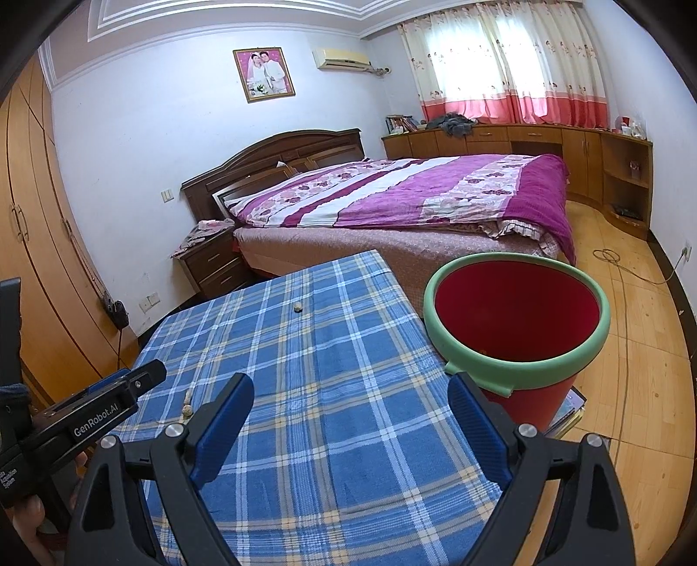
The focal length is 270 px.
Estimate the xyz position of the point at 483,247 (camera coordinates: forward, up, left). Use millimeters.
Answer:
(668, 155, -371)

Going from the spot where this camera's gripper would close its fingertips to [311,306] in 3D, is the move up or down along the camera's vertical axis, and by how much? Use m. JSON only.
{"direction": "up", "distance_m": 0.030}

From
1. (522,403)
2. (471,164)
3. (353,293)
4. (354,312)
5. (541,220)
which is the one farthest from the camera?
(471,164)

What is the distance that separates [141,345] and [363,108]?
357.7 centimetres

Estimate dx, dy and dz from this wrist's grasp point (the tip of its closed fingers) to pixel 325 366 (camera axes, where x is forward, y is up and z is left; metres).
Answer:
(0.190, -0.042, 0.031)

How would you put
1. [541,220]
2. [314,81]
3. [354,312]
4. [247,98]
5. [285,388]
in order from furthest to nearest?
[314,81] → [247,98] → [541,220] → [354,312] → [285,388]

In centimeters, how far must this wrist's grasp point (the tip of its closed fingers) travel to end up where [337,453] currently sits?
13.6

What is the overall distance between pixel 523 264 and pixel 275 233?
1.319 meters

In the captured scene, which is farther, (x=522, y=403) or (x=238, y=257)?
(x=238, y=257)

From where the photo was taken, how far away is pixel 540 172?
3.072ft

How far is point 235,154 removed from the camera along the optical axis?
191.6 cm

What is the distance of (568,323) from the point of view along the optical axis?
304mm

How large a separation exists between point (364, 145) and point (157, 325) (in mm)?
3022

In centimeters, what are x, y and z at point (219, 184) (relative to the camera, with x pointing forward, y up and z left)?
(186.1, 97.0, 107.3)

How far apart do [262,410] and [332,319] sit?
0.172 meters

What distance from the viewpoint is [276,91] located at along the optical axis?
6.421ft

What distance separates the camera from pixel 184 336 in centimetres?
48.2

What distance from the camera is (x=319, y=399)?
277 mm

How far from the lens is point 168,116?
1377mm

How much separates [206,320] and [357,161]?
9.280 ft

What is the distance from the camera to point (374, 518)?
0.520 ft

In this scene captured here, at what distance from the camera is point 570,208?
5.786 ft

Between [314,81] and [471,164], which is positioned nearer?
[471,164]

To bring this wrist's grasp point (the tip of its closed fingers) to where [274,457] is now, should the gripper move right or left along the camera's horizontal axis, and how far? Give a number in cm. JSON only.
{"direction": "left", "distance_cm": 7.6}

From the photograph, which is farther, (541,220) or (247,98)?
(247,98)

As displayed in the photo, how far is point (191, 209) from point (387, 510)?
7.425 feet

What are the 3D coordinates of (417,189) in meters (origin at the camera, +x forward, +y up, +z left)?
(1.190, 0.550, -0.331)
